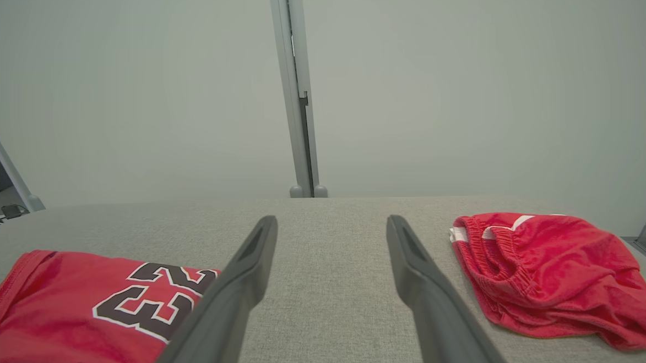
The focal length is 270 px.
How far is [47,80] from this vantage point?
778 millimetres

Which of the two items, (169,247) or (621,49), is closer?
(169,247)

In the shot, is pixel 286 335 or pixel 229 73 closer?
pixel 286 335

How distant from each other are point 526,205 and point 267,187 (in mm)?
653

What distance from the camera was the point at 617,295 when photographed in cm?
19.6

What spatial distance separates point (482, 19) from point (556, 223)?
1.703ft

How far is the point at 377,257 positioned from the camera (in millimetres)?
312

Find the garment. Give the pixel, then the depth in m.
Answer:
(74, 303), 0.218 m

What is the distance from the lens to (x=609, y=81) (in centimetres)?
60.4

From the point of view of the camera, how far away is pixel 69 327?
0.201 meters

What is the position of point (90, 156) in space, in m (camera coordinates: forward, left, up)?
(0.872, 0.753, 0.081)

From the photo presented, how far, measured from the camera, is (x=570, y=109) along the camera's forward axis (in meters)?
0.642

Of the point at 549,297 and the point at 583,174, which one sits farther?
the point at 583,174

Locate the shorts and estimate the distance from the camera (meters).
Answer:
[547, 270], 0.230 meters

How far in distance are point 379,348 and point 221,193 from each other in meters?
0.765

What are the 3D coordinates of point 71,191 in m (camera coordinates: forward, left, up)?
(0.941, 0.886, -0.034)

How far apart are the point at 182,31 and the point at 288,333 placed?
0.757m

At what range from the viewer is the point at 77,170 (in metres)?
0.900

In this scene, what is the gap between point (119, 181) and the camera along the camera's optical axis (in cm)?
90.0
